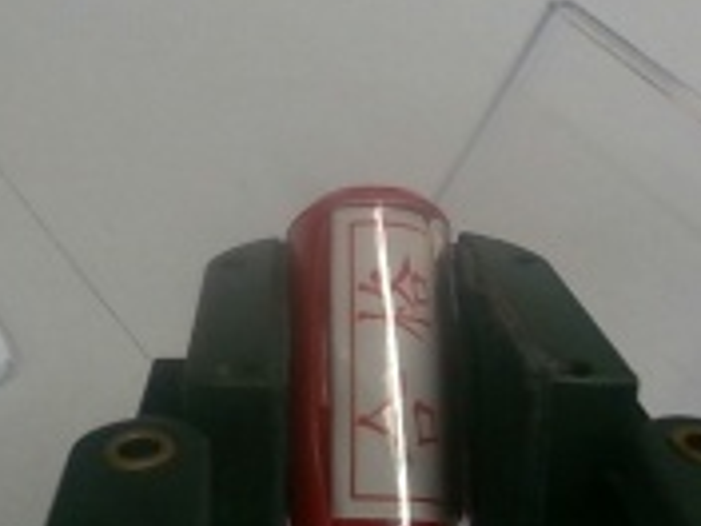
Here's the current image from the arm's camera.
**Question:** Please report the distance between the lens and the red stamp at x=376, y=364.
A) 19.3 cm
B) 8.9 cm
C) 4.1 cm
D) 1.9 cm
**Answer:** B)

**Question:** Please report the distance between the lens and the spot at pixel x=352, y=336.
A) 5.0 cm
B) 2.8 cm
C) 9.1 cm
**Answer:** C)

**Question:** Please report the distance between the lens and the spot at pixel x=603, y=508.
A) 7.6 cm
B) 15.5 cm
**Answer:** A)

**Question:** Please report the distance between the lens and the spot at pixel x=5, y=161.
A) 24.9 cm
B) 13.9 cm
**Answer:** A)

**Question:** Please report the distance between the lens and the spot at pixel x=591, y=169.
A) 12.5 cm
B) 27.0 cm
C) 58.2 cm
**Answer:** B)

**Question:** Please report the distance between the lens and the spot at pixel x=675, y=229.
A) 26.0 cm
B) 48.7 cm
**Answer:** A)

